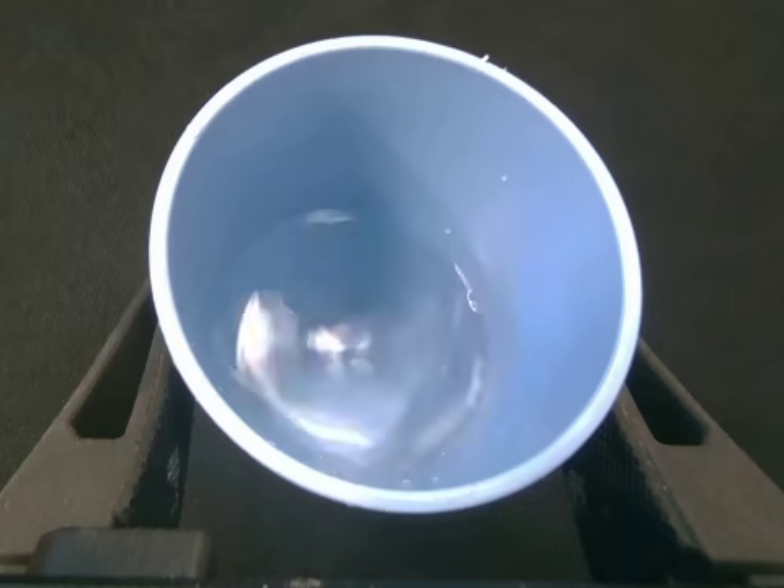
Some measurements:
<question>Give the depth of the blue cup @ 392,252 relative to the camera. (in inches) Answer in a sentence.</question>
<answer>The blue cup @ 392,252 has a depth from the camera of 5.2 in.</answer>
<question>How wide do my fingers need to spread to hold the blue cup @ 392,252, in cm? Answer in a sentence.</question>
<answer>A gripper closing on the blue cup @ 392,252 needs an opening of about 7.4 cm.</answer>
